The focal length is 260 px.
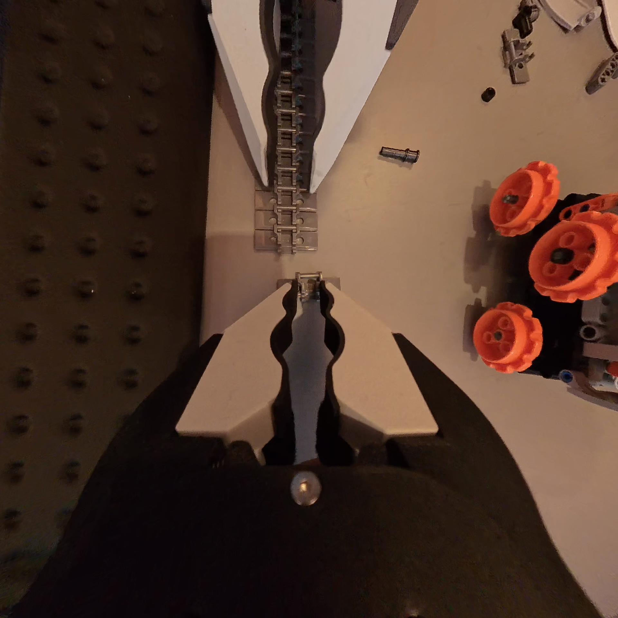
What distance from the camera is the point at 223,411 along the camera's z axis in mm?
67

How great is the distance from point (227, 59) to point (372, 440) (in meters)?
0.15

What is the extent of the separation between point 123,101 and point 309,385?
0.18m

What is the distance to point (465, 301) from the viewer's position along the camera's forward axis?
171mm

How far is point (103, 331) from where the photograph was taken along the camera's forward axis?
0.416 feet

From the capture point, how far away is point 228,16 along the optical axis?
0.315 ft

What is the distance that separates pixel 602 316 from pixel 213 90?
0.25 metres

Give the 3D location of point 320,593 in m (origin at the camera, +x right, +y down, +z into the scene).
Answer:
(0.002, 0.042, 0.038)

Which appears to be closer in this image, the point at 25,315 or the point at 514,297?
the point at 25,315

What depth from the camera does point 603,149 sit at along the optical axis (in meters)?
0.19

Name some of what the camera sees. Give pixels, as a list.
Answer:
- chain (286, 230)

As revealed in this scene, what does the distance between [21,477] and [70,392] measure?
0.139ft

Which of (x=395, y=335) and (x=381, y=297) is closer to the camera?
(x=395, y=335)

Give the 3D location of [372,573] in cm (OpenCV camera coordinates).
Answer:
(1.0, 4.1, 4.0)

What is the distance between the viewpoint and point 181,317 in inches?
5.35

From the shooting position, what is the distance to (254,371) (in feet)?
0.26

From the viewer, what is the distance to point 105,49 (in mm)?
134

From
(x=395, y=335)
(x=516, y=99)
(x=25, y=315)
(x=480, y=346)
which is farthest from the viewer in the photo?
(x=516, y=99)
